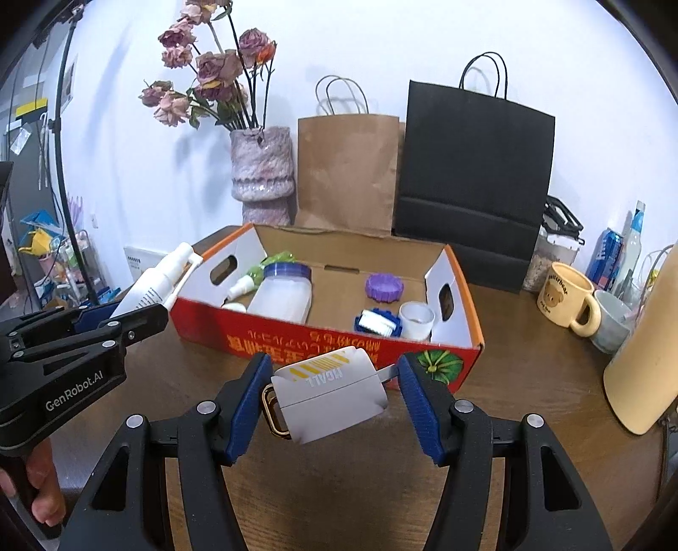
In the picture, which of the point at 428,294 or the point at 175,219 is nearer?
the point at 428,294

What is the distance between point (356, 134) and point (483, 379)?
0.424m

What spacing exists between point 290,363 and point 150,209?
879mm

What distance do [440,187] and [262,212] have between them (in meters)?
0.336

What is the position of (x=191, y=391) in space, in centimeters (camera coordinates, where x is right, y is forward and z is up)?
(-14.3, 21.5, -10.4)

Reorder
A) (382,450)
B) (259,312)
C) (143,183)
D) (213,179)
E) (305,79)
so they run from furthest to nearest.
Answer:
(143,183) → (213,179) → (305,79) → (259,312) → (382,450)

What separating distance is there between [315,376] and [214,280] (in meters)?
0.275

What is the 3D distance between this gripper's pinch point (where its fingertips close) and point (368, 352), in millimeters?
85

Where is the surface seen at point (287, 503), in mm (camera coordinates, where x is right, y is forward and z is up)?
(-34, 137, -156)

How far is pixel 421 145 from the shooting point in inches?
13.30

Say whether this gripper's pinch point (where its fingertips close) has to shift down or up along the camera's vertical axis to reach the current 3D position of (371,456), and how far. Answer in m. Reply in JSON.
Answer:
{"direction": "down", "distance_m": 0.098}

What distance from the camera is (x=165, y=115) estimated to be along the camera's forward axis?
12.39 inches

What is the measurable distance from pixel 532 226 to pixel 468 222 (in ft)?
0.385

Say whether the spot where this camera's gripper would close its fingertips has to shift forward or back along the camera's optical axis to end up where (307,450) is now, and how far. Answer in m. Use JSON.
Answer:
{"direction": "forward", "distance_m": 0.049}

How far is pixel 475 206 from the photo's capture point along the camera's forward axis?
0.353 m

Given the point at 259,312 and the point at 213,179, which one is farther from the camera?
the point at 213,179

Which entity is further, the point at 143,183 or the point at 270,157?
the point at 143,183

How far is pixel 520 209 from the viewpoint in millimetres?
324

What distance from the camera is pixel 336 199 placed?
467mm

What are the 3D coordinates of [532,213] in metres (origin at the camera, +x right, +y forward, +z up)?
(0.316, 0.318, 0.118)

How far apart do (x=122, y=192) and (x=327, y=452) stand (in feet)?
3.840

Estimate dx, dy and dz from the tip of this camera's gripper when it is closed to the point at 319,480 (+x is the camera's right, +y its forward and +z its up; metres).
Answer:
(-0.013, 0.027, -0.109)

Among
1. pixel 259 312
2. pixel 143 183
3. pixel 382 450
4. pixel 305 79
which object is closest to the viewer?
pixel 382 450

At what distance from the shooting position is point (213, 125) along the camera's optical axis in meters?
0.524

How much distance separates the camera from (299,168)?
1.582 feet

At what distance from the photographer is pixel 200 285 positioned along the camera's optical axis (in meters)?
0.298

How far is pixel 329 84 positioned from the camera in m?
0.386
